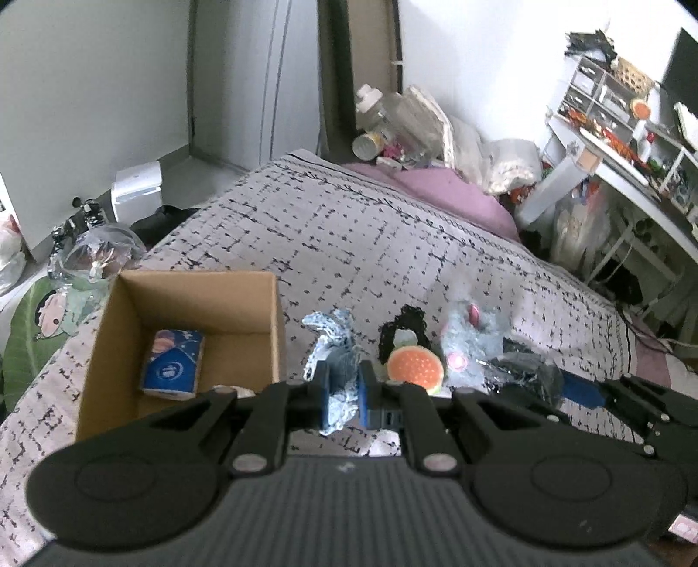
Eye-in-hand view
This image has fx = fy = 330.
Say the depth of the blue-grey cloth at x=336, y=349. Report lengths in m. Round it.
0.15 m or so.
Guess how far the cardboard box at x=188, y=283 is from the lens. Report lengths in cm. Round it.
Looks like 26 cm.
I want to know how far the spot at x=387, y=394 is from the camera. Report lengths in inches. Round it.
Estimated at 4 in.
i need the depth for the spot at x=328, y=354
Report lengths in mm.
Somewhere near 150 mm.
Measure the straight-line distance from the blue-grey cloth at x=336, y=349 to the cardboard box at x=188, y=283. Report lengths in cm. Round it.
My estimate is 18 cm.
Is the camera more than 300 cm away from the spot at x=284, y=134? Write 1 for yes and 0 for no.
0
